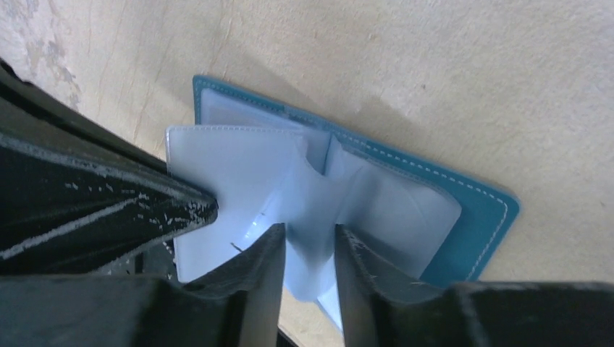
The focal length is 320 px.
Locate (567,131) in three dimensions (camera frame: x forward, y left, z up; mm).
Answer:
(94, -77, 14)

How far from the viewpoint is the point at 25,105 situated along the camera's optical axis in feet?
0.297

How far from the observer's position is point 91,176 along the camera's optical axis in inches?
3.90

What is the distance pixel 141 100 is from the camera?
0.680ft

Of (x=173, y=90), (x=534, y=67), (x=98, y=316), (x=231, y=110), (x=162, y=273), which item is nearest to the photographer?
(x=98, y=316)

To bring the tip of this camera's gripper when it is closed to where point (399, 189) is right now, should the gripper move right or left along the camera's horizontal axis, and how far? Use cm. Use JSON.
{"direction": "right", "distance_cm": 3.6}

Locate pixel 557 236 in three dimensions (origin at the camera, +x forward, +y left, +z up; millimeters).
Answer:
(106, -83, -20)

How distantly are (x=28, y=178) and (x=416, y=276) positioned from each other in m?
0.139

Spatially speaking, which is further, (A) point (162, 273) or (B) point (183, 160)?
(A) point (162, 273)

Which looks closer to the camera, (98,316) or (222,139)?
(98,316)

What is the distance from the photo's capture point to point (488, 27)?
0.095m

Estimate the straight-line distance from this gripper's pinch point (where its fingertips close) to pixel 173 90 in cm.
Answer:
11.9

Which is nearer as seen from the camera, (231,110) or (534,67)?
(534,67)

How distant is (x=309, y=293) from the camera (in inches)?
6.25

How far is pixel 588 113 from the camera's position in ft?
0.296

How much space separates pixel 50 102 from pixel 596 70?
0.542 feet

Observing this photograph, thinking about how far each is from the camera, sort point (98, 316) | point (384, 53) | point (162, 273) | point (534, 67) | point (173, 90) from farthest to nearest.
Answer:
1. point (162, 273)
2. point (173, 90)
3. point (384, 53)
4. point (534, 67)
5. point (98, 316)

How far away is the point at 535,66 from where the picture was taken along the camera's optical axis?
9.3cm

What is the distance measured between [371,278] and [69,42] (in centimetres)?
27.6

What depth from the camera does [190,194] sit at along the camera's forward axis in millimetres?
125

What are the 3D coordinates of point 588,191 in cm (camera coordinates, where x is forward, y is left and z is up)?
(9.7, -8.6, -0.4)

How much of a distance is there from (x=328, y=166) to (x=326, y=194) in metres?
0.012

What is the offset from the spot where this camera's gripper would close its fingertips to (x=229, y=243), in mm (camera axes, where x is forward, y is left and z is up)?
(6, 39, -6)

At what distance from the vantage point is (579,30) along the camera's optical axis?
0.279 ft

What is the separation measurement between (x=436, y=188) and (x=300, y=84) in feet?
0.234

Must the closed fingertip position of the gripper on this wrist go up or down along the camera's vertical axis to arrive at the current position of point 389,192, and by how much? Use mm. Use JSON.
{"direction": "up", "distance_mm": 20}

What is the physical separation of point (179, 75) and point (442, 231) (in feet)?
0.525
